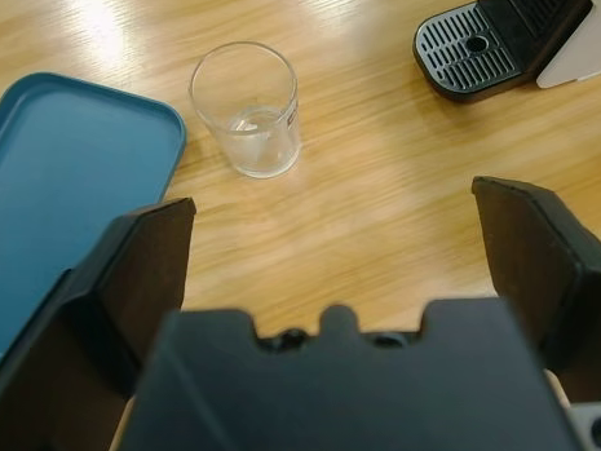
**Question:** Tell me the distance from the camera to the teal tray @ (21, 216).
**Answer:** 33.5 cm

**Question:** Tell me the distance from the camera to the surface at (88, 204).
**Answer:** 33.4 cm

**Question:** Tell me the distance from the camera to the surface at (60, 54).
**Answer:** 37.7 cm

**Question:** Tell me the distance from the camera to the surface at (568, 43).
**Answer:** 28.0 cm

